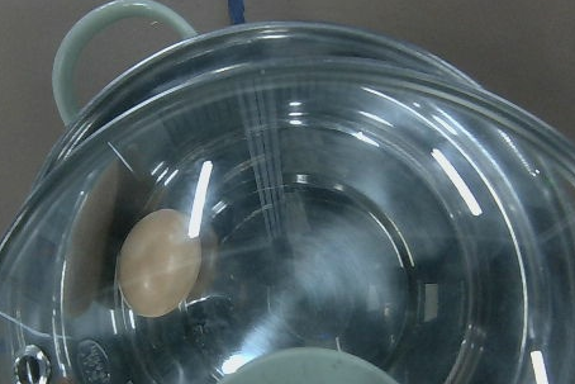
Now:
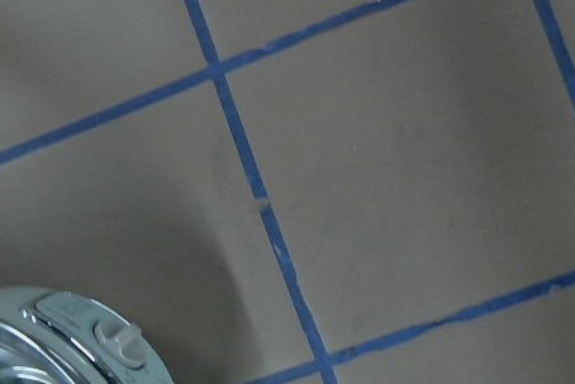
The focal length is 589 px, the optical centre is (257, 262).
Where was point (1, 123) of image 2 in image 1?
out of view
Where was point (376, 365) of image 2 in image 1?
out of view
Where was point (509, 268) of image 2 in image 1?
out of view
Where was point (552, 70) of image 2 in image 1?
out of view
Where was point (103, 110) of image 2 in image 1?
out of view
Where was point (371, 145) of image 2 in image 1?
out of view
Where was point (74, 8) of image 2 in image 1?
out of view
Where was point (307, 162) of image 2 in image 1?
out of view
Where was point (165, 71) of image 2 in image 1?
out of view
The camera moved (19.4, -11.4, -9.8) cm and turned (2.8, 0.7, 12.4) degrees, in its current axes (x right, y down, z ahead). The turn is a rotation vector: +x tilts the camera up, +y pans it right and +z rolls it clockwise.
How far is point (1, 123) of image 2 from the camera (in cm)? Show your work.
Match in image 1: out of view, so can't triangulate
Estimated depth: about 46.6 cm
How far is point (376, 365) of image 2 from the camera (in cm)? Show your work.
Match in image 1: out of view, so can't triangulate
Estimated depth: about 44.3 cm
